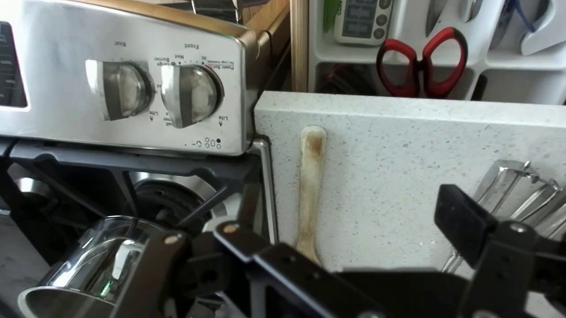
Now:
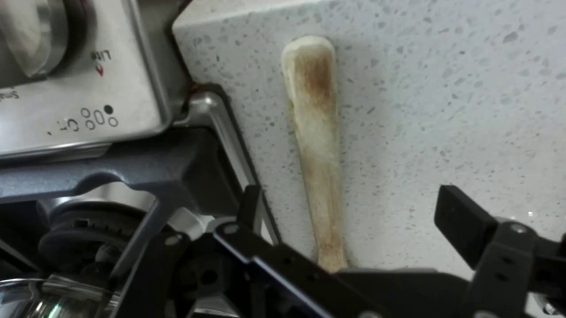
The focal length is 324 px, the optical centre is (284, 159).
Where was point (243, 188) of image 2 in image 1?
[265, 190]
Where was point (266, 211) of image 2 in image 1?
[274, 207]
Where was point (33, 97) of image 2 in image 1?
[185, 128]
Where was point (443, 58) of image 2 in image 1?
[375, 148]
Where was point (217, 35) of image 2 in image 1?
[274, 116]
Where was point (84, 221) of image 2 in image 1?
[160, 191]
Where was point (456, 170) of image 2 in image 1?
[381, 203]
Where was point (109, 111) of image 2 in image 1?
[218, 141]
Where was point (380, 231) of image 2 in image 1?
[337, 233]
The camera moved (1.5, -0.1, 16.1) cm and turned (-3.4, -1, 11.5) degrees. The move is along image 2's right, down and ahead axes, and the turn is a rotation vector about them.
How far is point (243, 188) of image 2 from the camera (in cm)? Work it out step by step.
Match in image 1: (265, 190)
Lens distortion: small
Corrected for the turn = (265, 190) rotated by (3.4, 1, -11.5) degrees = (275, 173)
Shift in x = 275 − 243 = 32 px
Pixels from centre = 275 − 284 = -9 px
Depth = (focal length × move right − pixels from centre × move ahead) ÷ shift = (324 × 1.5 − (-9) × 16.1) ÷ 32 = (486 − (-144.9)) ÷ 32 = 630.9 ÷ 32 = 19.7 cm
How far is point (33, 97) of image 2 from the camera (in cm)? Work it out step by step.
Match in image 1: (185, 128)
Lens distortion: small
Corrected for the turn = (185, 128) rotated by (3.4, 1, -11.5) degrees = (184, 129)
Shift in x = 184 − 33 = 151 px
Pixels from centre = 184 − 284 = -100 px
Depth = (focal length × move right − pixels from centre × move ahead) ÷ shift = (324 × 1.5 − (-100) × 16.1) ÷ 151 = (486 − (-1610)) ÷ 151 = 2096 ÷ 151 = 13.9 cm
